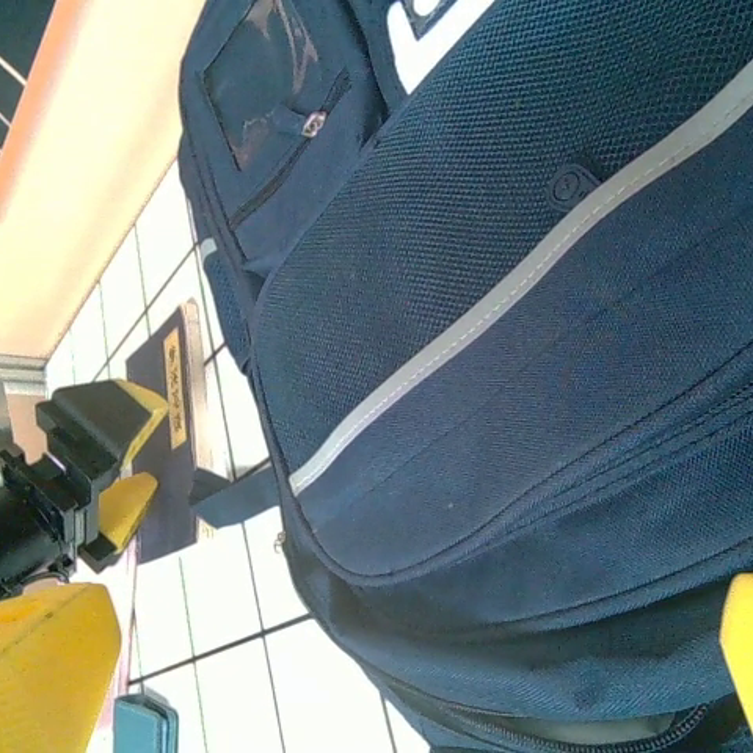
The horizontal offset in the image from the tool tip to the bag at pixel <570, 353> is 4.1 centimetres to the right.
The horizontal offset in the image from the tool tip to the yellow label at pixel <173, 344> is 18.8 centimetres to the left.
Looking down the gripper's axis, the fingertips are behind the yellow label at pixel <173, 344> by 38.6 centimetres.
Along where the gripper points, the separation between its tips and the bag at pixel <570, 353> is 8.2 centimetres.
